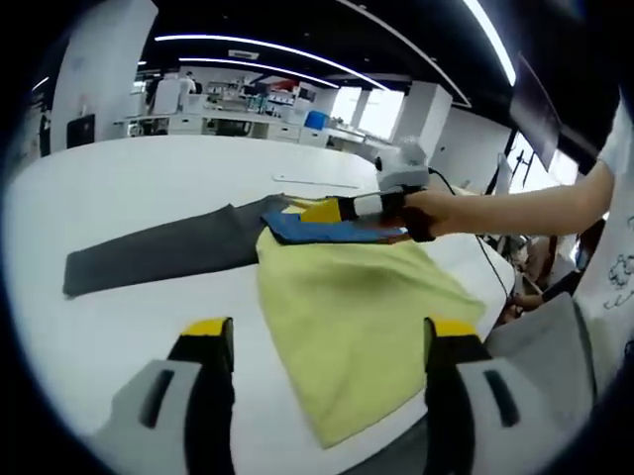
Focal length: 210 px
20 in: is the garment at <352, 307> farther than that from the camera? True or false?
false
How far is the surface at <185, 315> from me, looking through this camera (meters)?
Roughly 0.17 m from the viewpoint.
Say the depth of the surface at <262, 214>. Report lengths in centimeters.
Approximately 37 cm.
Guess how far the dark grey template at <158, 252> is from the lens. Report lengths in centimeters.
Its depth is about 22 cm.
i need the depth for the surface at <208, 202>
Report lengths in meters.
Close to 0.36 m.
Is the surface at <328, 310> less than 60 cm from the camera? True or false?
true
